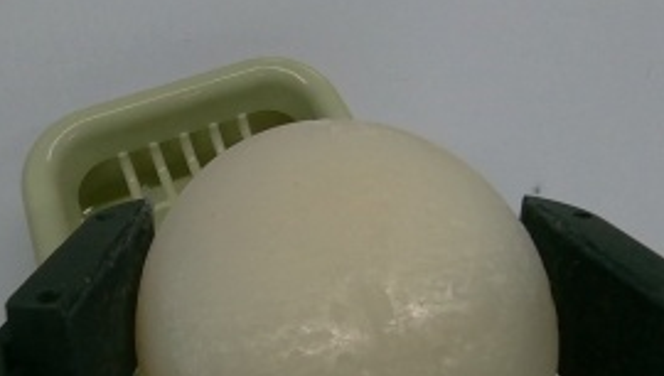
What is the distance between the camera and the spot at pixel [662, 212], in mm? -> 181mm
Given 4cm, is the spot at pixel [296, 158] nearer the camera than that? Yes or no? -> no
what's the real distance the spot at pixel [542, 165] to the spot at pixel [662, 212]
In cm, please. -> 4.0cm
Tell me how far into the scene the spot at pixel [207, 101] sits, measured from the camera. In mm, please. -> 145mm
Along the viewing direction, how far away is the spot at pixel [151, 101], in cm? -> 13.9cm
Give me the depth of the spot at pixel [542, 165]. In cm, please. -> 18.4cm
